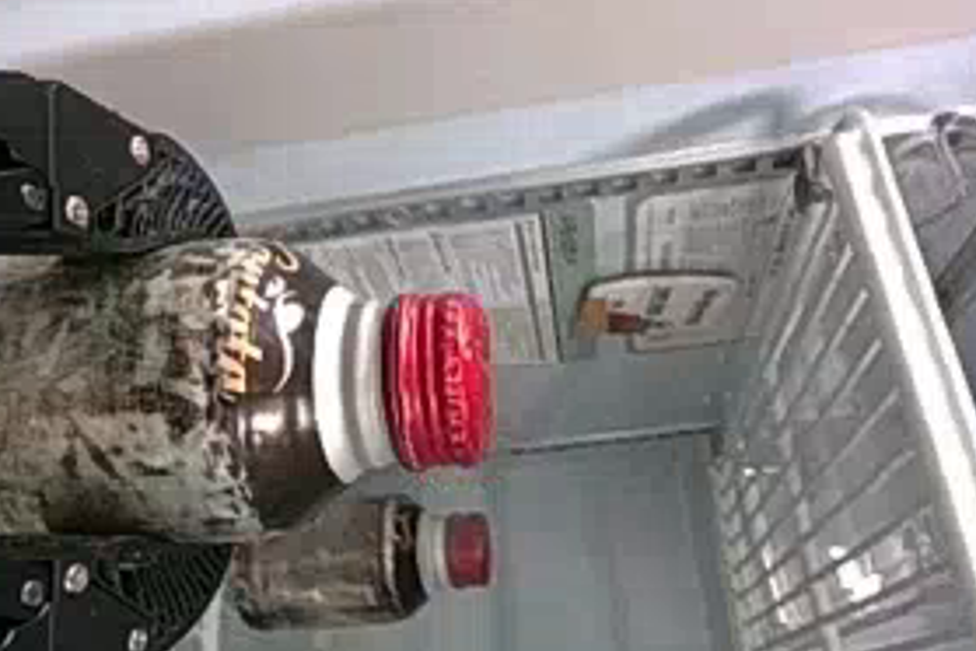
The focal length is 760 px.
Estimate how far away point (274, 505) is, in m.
0.140
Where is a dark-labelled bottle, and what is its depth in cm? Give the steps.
Position in the image: (162, 393)
Endpoints: (162, 252), (172, 536)
Apparent size = sqrt((172 - 162)**2 + (536 - 252)**2) = 284 px
True size ~ 5.3 cm
Depth = focal length * true size / apparent size = 760 * 5.3 / 284 = 14.2 cm
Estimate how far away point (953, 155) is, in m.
0.268
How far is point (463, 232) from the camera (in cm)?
30.3
